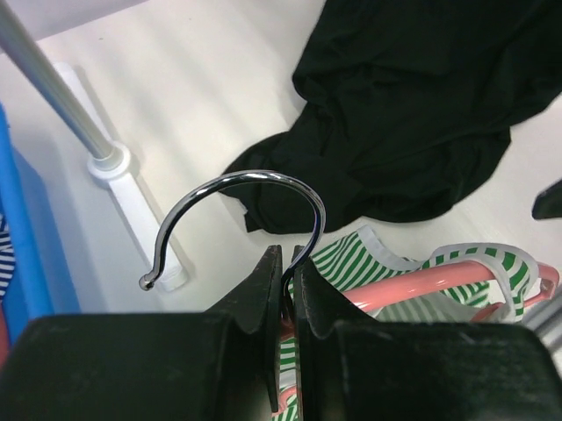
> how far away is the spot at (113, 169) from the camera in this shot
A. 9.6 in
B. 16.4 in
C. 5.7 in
B
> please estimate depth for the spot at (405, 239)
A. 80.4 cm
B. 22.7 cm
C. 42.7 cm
C
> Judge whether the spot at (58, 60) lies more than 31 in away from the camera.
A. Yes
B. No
B
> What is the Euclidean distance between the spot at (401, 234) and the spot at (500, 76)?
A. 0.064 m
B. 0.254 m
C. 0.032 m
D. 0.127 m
B
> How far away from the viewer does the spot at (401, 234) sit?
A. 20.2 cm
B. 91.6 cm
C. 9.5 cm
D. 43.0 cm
D
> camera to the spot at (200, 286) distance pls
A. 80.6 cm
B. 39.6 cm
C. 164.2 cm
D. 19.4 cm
B
